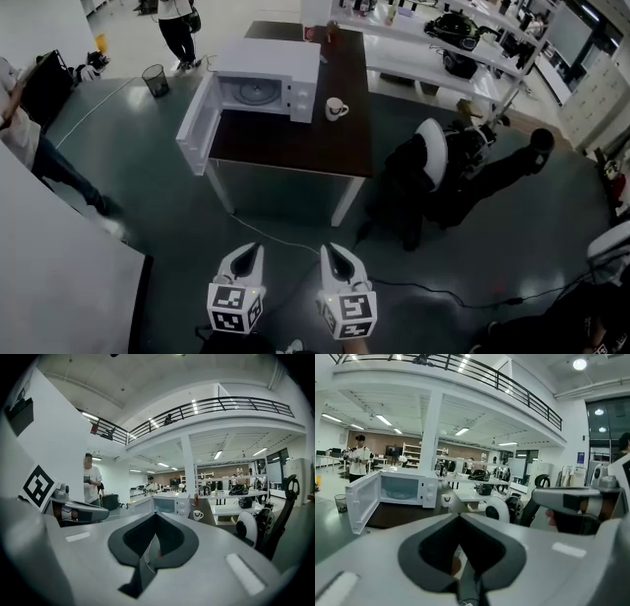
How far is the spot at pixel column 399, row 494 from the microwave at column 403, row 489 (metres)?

Around 0.05 m.

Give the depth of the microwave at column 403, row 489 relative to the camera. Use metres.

Maybe 0.68 m.

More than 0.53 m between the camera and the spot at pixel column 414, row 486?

Yes

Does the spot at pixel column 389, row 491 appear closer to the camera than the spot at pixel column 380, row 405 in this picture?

Yes

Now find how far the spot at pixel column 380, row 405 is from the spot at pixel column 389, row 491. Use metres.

The distance is about 3.44 m.

